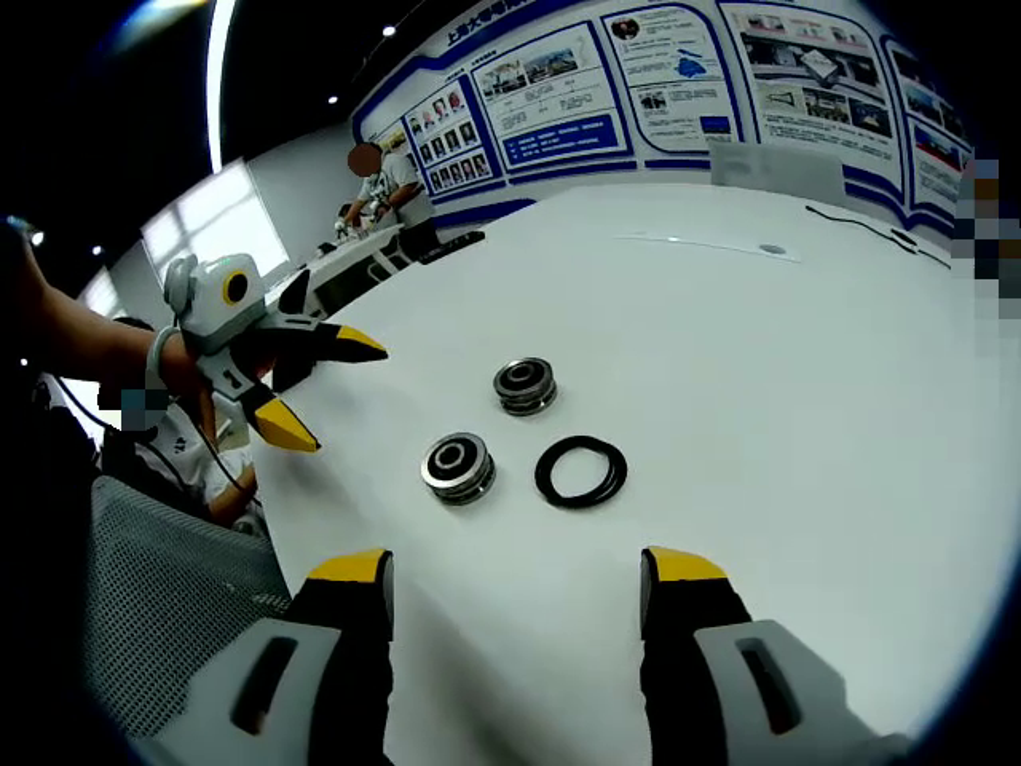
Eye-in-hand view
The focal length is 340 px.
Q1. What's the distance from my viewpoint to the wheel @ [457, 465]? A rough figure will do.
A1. about 18 cm

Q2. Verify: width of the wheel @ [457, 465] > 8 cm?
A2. no

